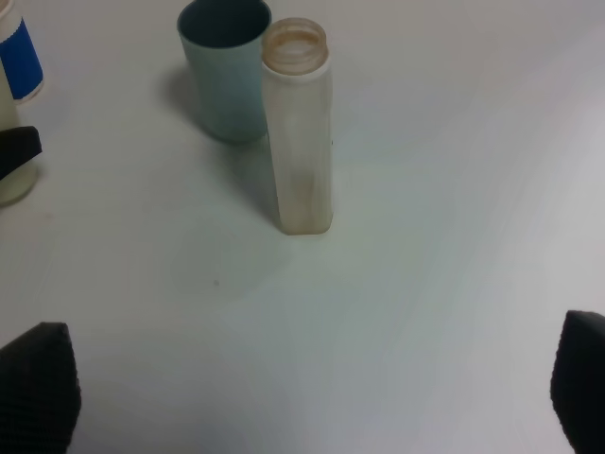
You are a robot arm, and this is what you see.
Input: Would the cup at 221,32 remain out ahead of the end effector after it moves 800 mm forward? Format: JSON
Output: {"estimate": false}
Input: To point my fingers straight at the cup at 221,32, up or down in my image? Format: JSON
Output: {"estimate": "up"}
Input: Forward distance along the approach axis, fingertips to the bottle at 297,75, in mm? A rough figure will do. Format: JSON
Output: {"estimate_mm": 215}
Input: Could you work out how far sideways the hand has to go to line up with the cup at 221,32, in mm? A rough figure will do. Format: JSON Use signs: + is left.
Output: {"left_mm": 56}
Input: Tell me if the tool tip is pointed at the bottle at 297,75 with no more than 20 mm of miss. Format: JSON
Output: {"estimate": false}
